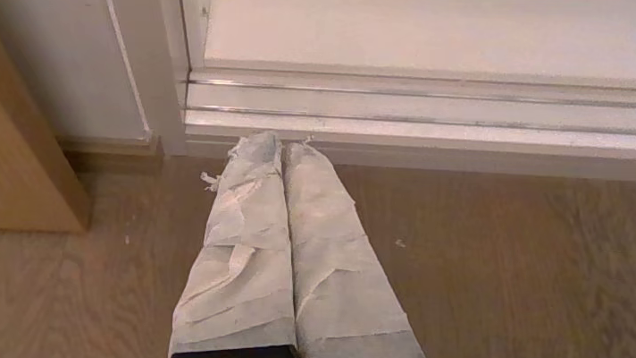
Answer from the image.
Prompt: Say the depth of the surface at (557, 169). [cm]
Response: That's 84.5 centimetres.

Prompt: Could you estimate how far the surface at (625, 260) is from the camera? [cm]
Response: Roughly 81.3 centimetres.

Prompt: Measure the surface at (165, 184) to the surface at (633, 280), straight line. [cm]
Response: I get 61.8 centimetres.

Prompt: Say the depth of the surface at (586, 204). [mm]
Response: About 844 millimetres.

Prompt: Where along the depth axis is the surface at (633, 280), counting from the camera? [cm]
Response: The depth is 80.2 centimetres.

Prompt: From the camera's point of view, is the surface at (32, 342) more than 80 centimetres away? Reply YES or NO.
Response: NO

